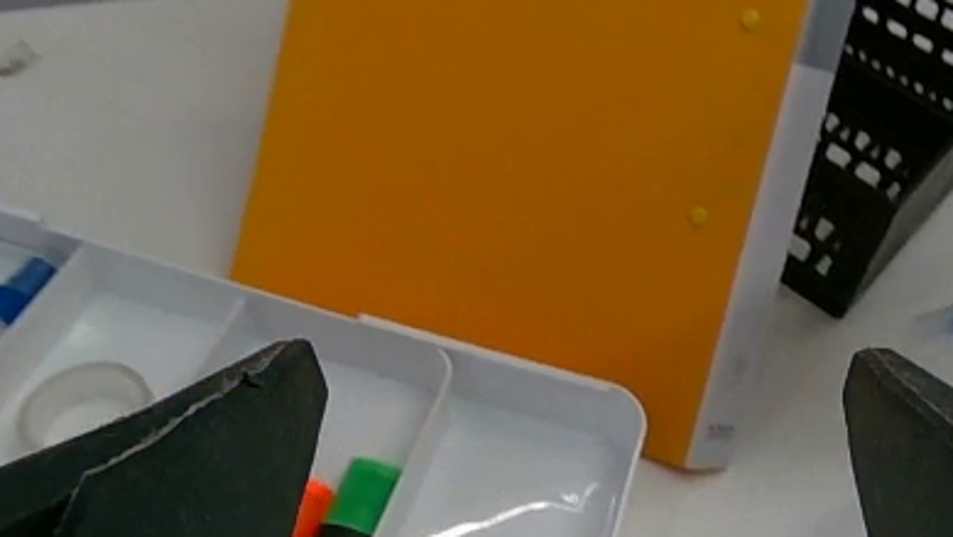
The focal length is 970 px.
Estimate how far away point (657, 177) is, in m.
0.422
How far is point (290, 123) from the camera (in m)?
0.448
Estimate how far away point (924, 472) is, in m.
0.111
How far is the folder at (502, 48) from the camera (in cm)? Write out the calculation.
Actual size: about 24.7 cm
Edge pixels: (290, 4), (823, 115)
Size in pixels = sqrt((823 - 290)^2 + (115 - 4)^2) = 544 px
Distance from the camera = focal length * actual size / size in pixels = 970 * 24.7 / 544 = 44.0 cm
